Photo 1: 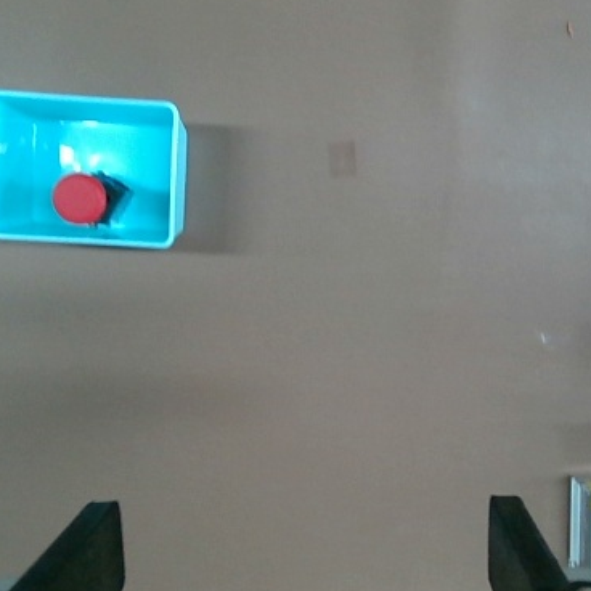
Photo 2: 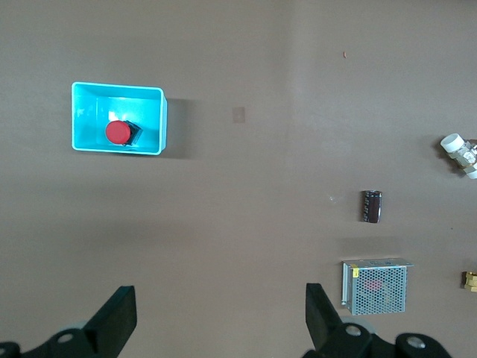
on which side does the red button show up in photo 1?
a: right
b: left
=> b: left
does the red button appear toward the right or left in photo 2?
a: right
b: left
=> b: left
